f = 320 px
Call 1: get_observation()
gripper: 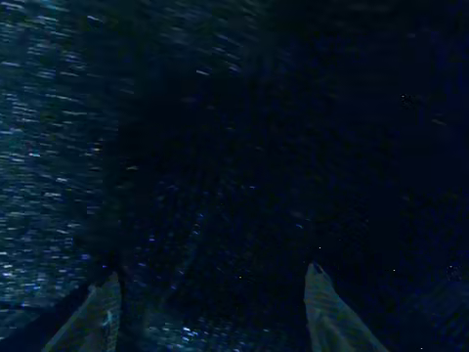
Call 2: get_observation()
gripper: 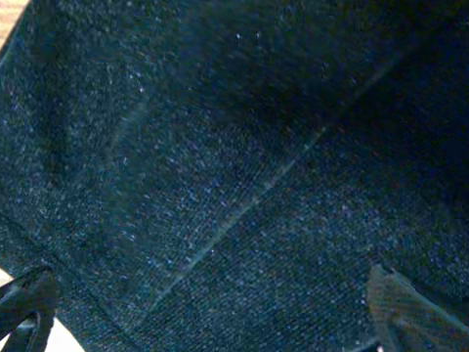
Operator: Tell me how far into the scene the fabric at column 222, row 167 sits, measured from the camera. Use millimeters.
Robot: 226mm
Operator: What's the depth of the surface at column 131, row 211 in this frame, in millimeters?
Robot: 235mm
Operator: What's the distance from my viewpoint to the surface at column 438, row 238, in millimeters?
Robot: 205mm
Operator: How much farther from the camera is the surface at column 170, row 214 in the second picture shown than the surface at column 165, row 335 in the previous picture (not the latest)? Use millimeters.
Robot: 138mm
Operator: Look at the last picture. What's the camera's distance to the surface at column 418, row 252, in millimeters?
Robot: 207mm
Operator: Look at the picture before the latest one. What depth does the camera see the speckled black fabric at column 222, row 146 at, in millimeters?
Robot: 82mm
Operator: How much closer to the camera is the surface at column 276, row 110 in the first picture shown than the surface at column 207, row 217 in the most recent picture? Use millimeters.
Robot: 145mm
